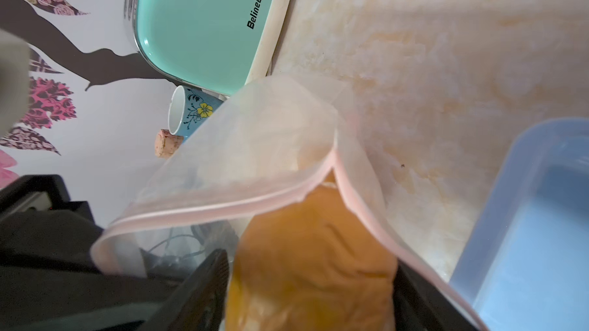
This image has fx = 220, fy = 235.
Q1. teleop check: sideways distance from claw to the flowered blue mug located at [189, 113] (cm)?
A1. 19.5 centimetres left

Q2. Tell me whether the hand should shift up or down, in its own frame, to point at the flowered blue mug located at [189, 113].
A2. down

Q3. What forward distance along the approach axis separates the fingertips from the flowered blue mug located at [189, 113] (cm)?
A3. around 27.6 centimetres

